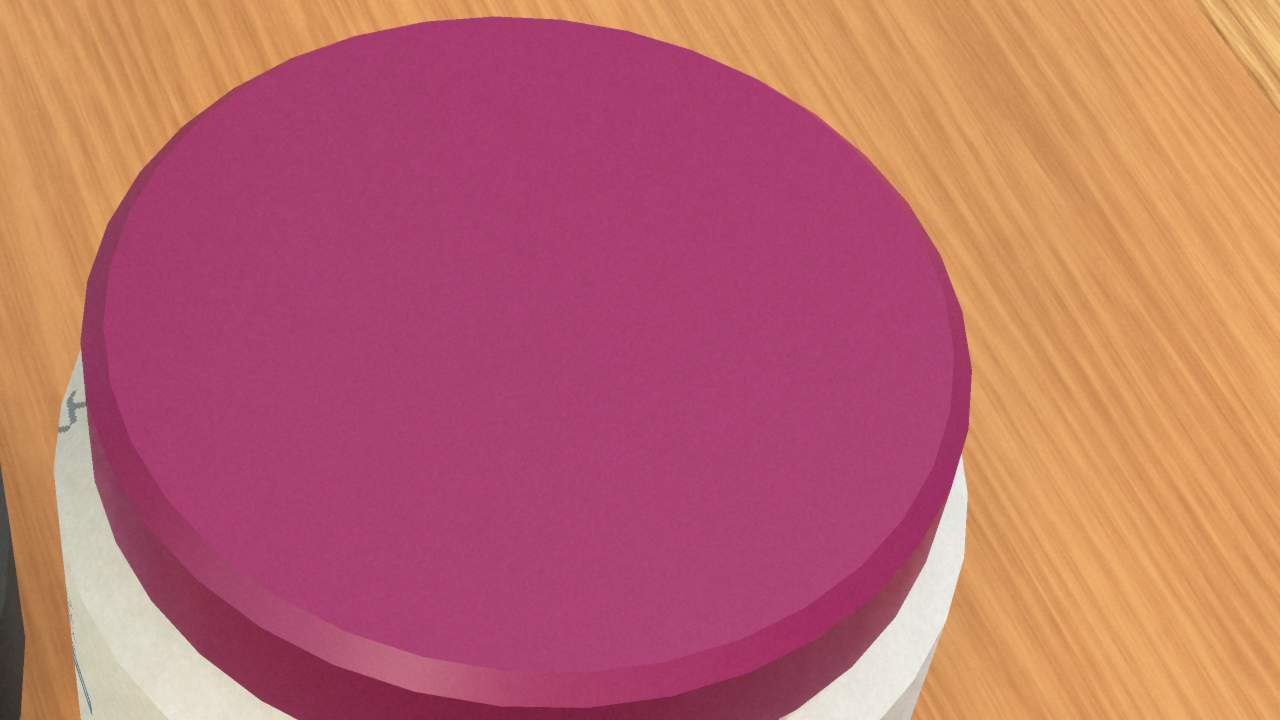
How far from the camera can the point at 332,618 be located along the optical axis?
20.3 cm

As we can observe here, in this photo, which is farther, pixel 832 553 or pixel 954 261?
pixel 954 261

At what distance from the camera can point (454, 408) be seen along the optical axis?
0.22 meters

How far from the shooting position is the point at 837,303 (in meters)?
0.23

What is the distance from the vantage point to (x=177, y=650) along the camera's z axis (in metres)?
0.22

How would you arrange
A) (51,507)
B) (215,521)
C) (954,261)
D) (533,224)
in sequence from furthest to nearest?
1. (954,261)
2. (51,507)
3. (533,224)
4. (215,521)

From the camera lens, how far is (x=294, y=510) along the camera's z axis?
8.22 inches

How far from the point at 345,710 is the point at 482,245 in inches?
1.78

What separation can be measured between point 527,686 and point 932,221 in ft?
0.79

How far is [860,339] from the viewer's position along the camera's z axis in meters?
0.23

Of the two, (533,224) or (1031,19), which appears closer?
(533,224)

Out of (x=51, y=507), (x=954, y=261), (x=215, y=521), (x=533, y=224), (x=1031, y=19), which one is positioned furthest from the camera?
(x=1031, y=19)

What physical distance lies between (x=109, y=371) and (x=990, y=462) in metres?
0.21

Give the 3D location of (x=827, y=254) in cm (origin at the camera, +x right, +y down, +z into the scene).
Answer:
(1.7, -0.9, 23.3)

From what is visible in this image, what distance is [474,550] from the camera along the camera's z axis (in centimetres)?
20.8

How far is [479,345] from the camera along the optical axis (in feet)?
0.73

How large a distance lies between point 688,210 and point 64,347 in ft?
0.60

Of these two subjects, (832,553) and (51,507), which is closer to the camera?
(832,553)

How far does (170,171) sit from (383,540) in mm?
44

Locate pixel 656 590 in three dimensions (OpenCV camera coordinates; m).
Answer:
(0.001, 0.019, 0.208)

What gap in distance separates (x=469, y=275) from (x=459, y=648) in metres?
0.04

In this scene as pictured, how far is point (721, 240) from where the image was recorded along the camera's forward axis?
0.23 metres

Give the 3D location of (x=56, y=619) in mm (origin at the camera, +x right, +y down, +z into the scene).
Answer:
(-82, 36, 363)
